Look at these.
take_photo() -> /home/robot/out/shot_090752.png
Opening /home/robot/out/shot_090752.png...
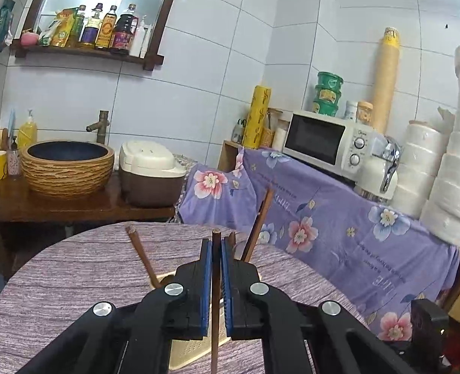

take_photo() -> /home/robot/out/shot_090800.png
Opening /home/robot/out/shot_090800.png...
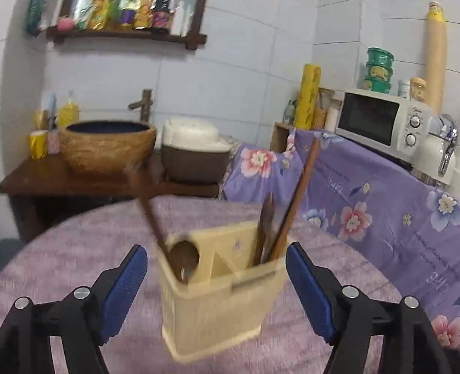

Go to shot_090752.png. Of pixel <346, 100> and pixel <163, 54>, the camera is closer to pixel <163, 54>.
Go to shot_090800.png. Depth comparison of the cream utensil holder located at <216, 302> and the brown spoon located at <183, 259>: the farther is the brown spoon.
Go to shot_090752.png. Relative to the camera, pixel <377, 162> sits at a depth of 73 centimeters.
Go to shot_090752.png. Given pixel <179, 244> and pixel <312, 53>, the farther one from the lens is pixel <312, 53>.
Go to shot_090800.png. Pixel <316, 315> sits 7 centimeters from the camera.
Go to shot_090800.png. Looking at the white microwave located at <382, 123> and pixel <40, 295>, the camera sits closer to pixel <40, 295>.
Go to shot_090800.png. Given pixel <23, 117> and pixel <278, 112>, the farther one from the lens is pixel <278, 112>.
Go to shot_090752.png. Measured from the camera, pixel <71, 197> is 63 centimeters away.
